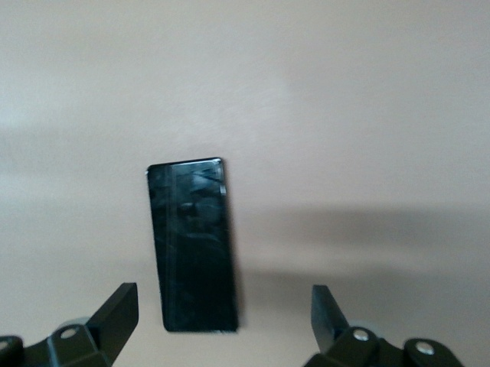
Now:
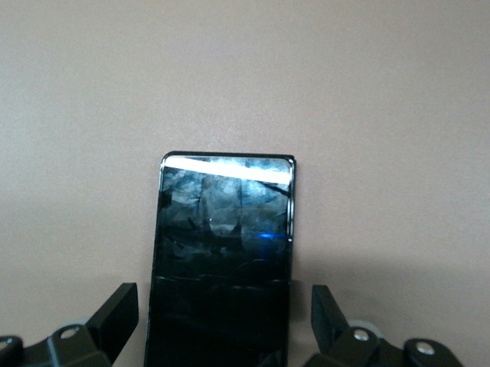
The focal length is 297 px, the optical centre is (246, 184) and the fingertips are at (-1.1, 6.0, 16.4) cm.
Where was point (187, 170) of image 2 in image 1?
[160, 176]
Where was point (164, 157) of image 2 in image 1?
[146, 170]
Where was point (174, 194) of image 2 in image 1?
[157, 192]
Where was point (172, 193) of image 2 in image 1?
[156, 190]
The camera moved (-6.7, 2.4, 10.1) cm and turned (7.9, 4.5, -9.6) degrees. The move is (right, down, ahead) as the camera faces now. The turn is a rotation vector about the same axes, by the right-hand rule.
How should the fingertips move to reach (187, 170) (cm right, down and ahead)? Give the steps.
In image 1: (160, 176)
Lens distortion: small
Corrected for the turn = (160, 176) rotated by (-7.9, -4.5, 9.6) degrees = (133, 201)
Shift in x = 133 − 187 = -54 px
Pixels from centre = 133 − 246 = -113 px
Depth = (focal length × move right − pixels from centre × move ahead) / shift = (297 × (-6.7) − (-113) × 10.1) / (-54) = (-1989.9 − (-1141.3)) / (-54) = -848.6 / (-54) = 15.7 cm
Right of the camera = (x − centre x) × depth / focal length = (187 − 246) × 15.7 / 297 = -3.1 cm
Down from the camera = (y − centre y) × depth / focal length = (170 − 184) × 15.7 / 297 = -0.7 cm
Offset = (right, down, depth) − fingertips = (-3.1, -0.7, 15.7) − (-1.1, 6.0, 16.4) = (-2.0, -6.7, -0.7) cm
Between the fingers? no
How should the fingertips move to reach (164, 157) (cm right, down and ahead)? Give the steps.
In image 1: (146, 170)
Lens distortion: small
Corrected for the turn = (146, 170) rotated by (-7.9, -4.5, 9.6) degrees = (120, 192)
Shift in x = 120 − 164 = -44 px
Pixels from centre = 120 − 246 = -126 px
Depth = (focal length × move right − pixels from centre × move ahead) / shift = (297 × (-6.7) − (-126) × 10.1) / (-44) = (-1989.9 − (-1272.6)) / (-44) = -717.3 / (-44) = 16.3 cm
Right of the camera = (x − centre x) × depth / focal length = (164 − 246) × 16.3 / 297 = -4.5 cm
Down from the camera = (y − centre y) × depth / focal length = (157 − 184) × 16.3 / 297 = -1.5 cm
Offset = (right, down, depth) − fingertips = (-4.5, -1.5, 16.3) − (-1.1, 6.0, 16.4) = (-3.4, -7.5, -0.1) cm
Between the fingers? no
